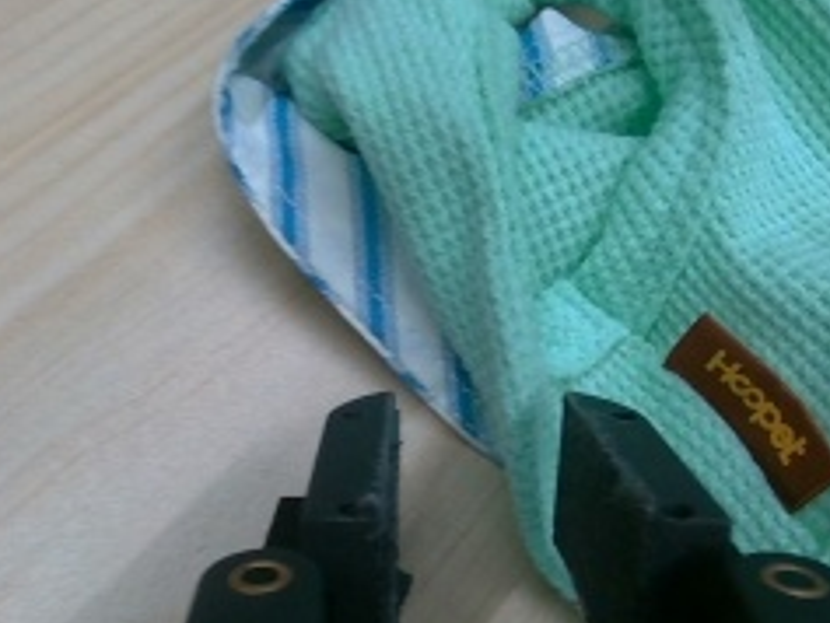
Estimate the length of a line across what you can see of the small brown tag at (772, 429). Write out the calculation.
Actual span ≈ 2.9 cm
Edge pixels: (690, 331), (823, 489)
Span in pixels = sqrt((823 - 690)^2 + (489 - 331)^2) = 207 px
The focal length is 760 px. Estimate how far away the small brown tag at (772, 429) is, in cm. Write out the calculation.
Depth = focal length * actual span / span in pixels = 760 * 2.9 / 207 = 10.6 cm
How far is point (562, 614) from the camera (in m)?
0.121
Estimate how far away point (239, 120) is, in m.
0.139
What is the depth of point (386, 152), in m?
0.114
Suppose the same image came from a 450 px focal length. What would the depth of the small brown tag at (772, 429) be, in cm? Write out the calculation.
Depth = focal length * actual span / span in pixels = 450 * 2.9 / 207 = 6.3 cm
